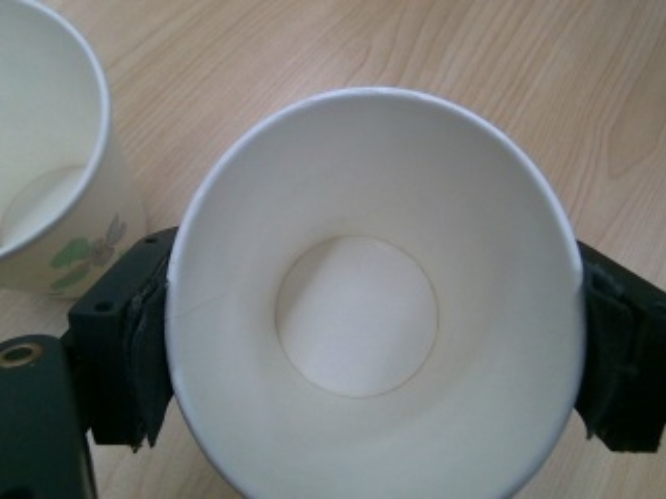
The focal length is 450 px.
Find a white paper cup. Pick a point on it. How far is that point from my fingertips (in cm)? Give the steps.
Where the fingertips would meet: pixel (348, 257), depth: about 11.2 cm
White paper cup: pixel (377, 302), depth: about 13.0 cm
Forward = object depth - fingertip depth = 13.0 - 11.2 = 1.8 cm
Right of the fingertips: about 1.0 cm
Down from the fingertips: about 1.3 cm
Distance = sqrt(forward^2 + right^2 + down^2) = sqrt(1.8^2 + 1.0^2 + 1.3^2) = 2.4 cm
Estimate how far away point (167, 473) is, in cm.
15.4
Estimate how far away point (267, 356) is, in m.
0.114
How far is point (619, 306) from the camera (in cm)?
7.1
